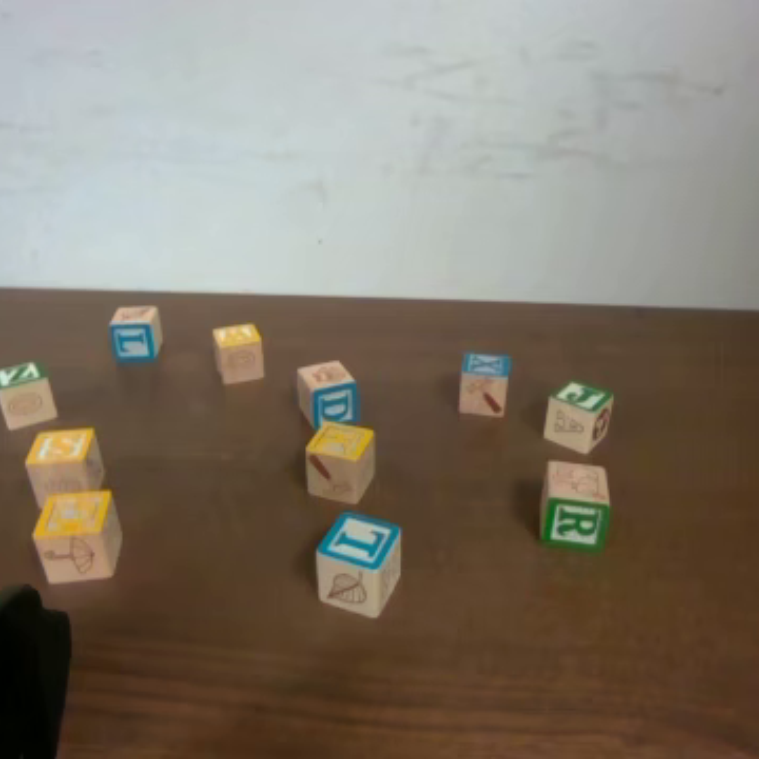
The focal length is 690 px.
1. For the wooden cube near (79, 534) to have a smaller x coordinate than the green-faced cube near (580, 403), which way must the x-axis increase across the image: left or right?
right
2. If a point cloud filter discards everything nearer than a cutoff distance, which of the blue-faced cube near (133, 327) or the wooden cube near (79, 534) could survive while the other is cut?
the blue-faced cube
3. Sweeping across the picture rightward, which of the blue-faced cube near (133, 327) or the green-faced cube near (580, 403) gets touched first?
the blue-faced cube
